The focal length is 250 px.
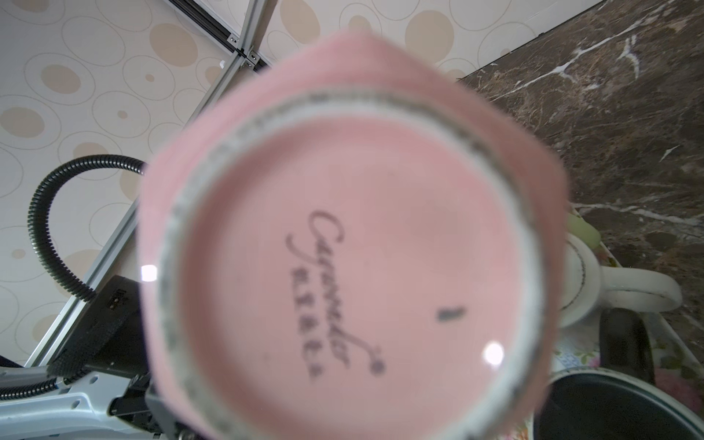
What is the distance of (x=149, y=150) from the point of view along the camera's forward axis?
610 millimetres

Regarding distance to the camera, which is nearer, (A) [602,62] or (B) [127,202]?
(A) [602,62]

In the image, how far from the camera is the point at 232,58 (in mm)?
708

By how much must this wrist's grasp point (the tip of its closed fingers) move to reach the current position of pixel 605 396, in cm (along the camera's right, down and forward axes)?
(13.8, 4.0, 3.8)

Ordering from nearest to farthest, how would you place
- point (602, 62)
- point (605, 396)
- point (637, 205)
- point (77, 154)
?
point (605, 396) < point (637, 205) < point (602, 62) < point (77, 154)

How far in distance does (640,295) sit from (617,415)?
0.273ft

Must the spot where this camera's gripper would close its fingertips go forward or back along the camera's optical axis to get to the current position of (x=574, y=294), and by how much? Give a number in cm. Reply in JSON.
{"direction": "forward", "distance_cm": 7.7}

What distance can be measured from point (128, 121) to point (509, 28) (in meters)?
0.85

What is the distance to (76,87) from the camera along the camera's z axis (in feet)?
1.78

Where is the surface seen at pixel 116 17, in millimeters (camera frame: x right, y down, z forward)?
(-563, -448, 586)

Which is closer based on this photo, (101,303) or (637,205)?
(101,303)

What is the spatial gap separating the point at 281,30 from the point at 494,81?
536 millimetres

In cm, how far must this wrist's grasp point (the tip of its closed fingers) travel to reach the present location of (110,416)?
23.5

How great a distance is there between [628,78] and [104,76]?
37.49 inches

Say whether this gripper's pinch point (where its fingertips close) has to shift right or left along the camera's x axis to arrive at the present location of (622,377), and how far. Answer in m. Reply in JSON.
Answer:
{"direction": "right", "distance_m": 0.145}

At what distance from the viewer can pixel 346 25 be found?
573 mm

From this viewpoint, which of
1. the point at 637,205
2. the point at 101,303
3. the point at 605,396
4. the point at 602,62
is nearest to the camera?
the point at 605,396

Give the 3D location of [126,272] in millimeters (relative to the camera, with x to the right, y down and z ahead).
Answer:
(-523, 119, 568)

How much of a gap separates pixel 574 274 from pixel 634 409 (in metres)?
0.08

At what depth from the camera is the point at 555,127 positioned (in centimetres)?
32.5

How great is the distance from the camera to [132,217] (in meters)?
0.57

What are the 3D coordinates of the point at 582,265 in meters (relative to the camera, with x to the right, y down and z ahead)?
(0.165, 0.031, 0.175)

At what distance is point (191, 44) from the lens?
0.67 meters

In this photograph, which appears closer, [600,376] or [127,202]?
[600,376]

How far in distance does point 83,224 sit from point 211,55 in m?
0.51

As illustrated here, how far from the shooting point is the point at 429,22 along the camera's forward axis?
19.82 inches

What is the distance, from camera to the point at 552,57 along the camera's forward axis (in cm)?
37.9
